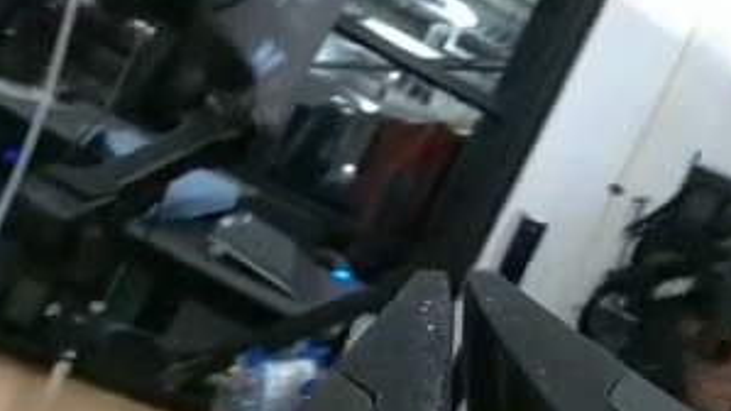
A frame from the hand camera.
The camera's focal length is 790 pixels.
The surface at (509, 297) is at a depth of 9.5 centimeters.
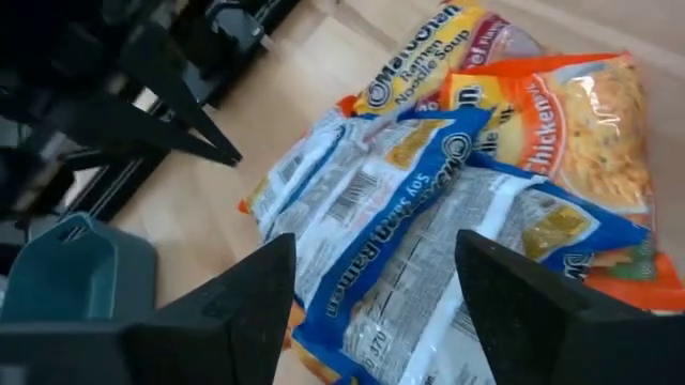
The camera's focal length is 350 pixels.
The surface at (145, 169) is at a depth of 44.5 centimeters.
